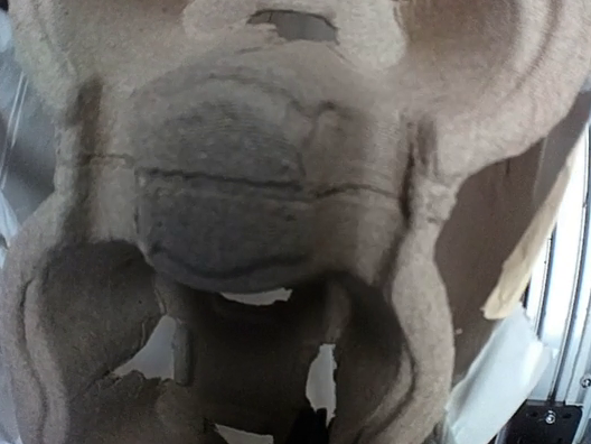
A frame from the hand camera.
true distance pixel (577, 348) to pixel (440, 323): 31.2 cm
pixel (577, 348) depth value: 25.2 cm
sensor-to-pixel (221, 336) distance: 10.7 cm
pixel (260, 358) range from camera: 10.5 cm
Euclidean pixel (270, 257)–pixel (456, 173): 3.1 cm
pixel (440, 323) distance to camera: 5.5 cm
